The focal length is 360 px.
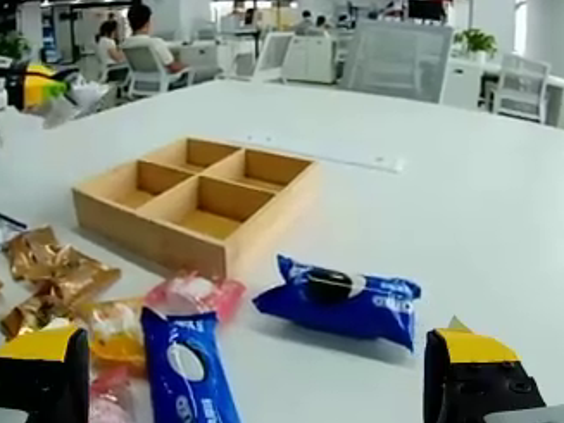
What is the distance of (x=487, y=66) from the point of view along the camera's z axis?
283.5 centimetres

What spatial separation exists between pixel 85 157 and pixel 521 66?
3.216 meters

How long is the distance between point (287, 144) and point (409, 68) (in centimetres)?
85.8

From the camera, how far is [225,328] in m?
0.255

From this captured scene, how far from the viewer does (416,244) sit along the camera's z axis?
14.06 inches

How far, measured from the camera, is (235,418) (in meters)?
0.165

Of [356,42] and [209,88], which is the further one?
[356,42]

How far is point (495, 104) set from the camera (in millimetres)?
2547

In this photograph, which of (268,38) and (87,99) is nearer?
(87,99)

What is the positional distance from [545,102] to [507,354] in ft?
11.396

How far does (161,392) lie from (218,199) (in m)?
0.243

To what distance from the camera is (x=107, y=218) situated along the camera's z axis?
0.328 metres

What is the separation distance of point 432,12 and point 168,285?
6011mm

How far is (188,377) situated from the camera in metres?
0.173

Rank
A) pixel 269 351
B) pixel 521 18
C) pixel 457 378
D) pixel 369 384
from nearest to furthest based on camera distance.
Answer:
pixel 457 378 → pixel 369 384 → pixel 269 351 → pixel 521 18

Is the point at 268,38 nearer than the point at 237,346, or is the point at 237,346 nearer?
the point at 237,346

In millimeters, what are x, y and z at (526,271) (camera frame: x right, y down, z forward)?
(248, 68, 305)

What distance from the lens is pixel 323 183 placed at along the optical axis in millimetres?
481

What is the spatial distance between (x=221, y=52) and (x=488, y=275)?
3683 millimetres

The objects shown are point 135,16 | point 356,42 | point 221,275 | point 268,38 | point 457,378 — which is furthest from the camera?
point 135,16

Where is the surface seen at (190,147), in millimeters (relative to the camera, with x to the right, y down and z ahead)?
(-128, -88, 491)

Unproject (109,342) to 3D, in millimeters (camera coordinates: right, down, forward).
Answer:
(-112, 91, 211)

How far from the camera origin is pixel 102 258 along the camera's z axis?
12.50 inches
